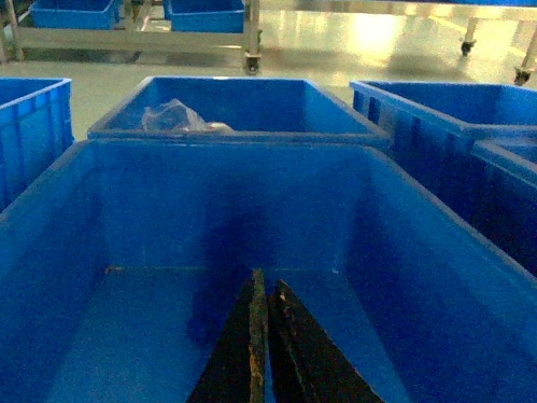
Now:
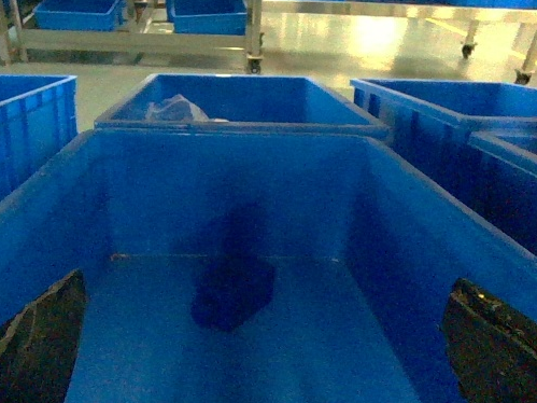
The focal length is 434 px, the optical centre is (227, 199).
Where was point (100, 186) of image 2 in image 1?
[94, 199]
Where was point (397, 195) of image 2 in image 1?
[400, 211]
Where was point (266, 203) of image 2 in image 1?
[265, 214]
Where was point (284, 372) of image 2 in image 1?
hidden
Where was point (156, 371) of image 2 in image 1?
[152, 394]
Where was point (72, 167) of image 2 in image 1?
[64, 183]
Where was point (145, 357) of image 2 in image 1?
[141, 379]
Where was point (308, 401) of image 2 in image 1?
out of view
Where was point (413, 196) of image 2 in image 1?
[418, 214]
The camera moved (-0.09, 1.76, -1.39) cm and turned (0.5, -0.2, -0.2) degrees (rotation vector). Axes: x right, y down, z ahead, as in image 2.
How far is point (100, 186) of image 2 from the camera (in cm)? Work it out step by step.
Same point in image 1: (94, 199)
Lens distortion: small
Corrected for the turn = (94, 199) rotated by (-0.5, 0.2, 0.2) degrees = (96, 202)
Parallax in y = 202 − 186 = 16 px
Pixels from centre = 202 − 199 = 3 px
Depth = (focal length × move down − pixels from centre × move ahead) / parallax = (434 × 1.76 − 3 × (-1.39)) / 16 = (763.84 − (-4.17)) / 16 = 768.01 / 16 = 48.0 cm
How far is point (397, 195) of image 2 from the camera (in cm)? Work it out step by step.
Same point in image 1: (400, 211)
Lens distortion: small
Corrected for the turn = (400, 211) rotated by (-0.5, 0.2, 0.2) degrees = (402, 215)
Parallax in y = 215 − 195 = 20 px
Pixels from centre = 215 − 199 = 16 px
Depth = (focal length × move down − pixels from centre × move ahead) / parallax = (434 × 1.76 − 16 × (-1.39)) / 20 = (763.84 − (-22.24)) / 20 = 786.08 / 20 = 39.3 cm
